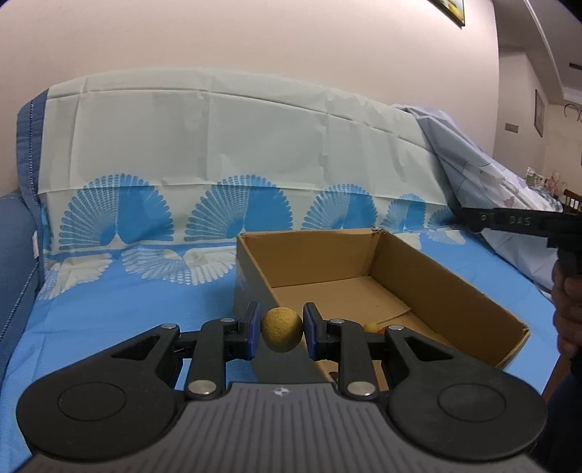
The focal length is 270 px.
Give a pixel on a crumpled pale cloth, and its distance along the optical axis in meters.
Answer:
(484,189), 0.830 meters

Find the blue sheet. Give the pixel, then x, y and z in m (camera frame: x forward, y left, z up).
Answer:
[120, 313], at (0.375, 0.266, -0.114)

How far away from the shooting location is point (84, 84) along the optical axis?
40.7 centimetres

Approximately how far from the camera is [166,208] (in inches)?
21.78

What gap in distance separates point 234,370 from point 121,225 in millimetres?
402

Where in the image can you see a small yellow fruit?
(372, 326)

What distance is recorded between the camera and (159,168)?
0.53m

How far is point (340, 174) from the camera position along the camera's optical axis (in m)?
0.75

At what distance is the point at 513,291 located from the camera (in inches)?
22.03

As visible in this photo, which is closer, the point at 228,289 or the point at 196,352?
the point at 196,352

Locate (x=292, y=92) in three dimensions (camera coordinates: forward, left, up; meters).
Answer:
(0.636, -0.023, 0.396)

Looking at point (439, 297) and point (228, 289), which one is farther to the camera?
point (228, 289)

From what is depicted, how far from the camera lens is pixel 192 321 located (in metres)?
0.40

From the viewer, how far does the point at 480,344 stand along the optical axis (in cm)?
30.1

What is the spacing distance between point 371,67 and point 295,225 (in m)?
0.71

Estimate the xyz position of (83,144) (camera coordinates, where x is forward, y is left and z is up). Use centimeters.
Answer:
(43.3, 42.6, 21.0)

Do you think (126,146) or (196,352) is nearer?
(196,352)

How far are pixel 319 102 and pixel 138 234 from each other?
0.58 m

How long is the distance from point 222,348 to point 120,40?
84.6 centimetres

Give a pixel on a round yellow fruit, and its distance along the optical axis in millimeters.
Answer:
(282,335), 131 millimeters

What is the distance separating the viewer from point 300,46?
28.38 inches
